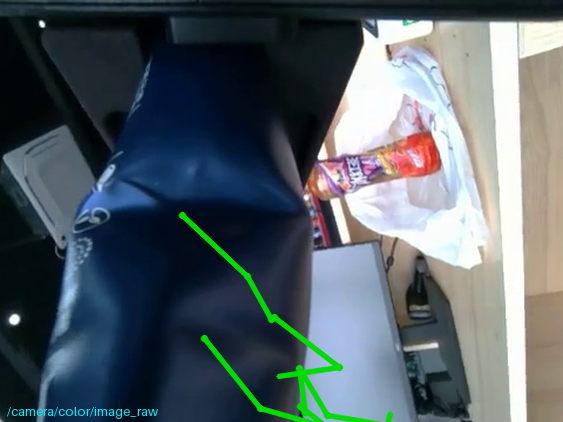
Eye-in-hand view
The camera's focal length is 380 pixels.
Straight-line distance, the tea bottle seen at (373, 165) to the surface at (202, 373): 0.55 m.
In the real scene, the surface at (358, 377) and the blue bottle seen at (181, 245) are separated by 1.03 m, point to point.
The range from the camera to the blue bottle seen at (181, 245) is 0.05 m.
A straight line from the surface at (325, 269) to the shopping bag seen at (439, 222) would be 0.49 m long.
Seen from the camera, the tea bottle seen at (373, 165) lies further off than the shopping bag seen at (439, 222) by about 0.11 m.
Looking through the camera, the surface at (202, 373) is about 0.04 m away.
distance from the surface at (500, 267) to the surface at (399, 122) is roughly 0.30 m
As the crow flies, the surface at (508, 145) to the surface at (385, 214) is 0.34 m.
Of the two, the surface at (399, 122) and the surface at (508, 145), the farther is the surface at (399, 122).
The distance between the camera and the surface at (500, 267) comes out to 0.41 m.
